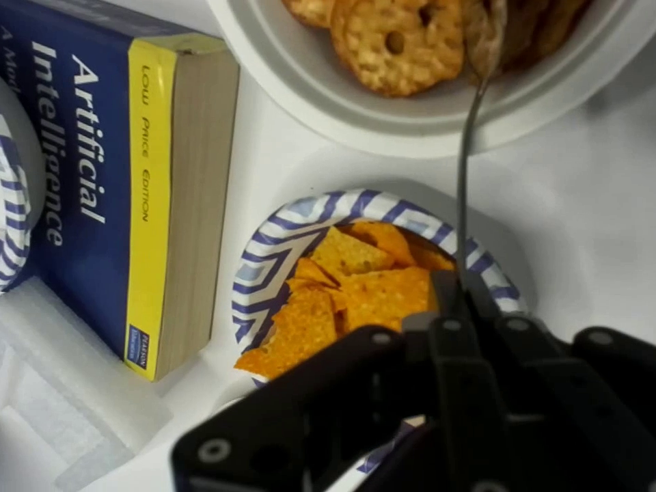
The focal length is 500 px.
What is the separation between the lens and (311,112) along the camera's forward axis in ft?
0.565

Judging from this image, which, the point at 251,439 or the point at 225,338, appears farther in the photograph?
the point at 225,338

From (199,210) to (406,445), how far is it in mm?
200

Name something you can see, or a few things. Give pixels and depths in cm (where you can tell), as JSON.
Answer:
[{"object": "crackers", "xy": [393, 44], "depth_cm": 17.3}, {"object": "metal spoon", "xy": [462, 184]}]

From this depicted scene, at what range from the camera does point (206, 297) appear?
0.996 feet

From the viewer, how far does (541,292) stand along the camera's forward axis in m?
0.219

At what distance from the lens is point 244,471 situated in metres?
0.084

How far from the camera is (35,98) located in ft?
0.848

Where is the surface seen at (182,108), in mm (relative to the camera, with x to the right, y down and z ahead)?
(-63, -61, 225)

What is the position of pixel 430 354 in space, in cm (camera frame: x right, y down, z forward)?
(2.4, 2.5, 11.5)

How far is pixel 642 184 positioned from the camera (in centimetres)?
18.6

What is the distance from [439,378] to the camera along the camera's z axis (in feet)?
0.317

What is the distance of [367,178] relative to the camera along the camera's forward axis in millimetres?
238

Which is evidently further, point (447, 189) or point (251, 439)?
point (447, 189)

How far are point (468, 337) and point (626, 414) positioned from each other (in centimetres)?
4.1

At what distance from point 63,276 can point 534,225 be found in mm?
260
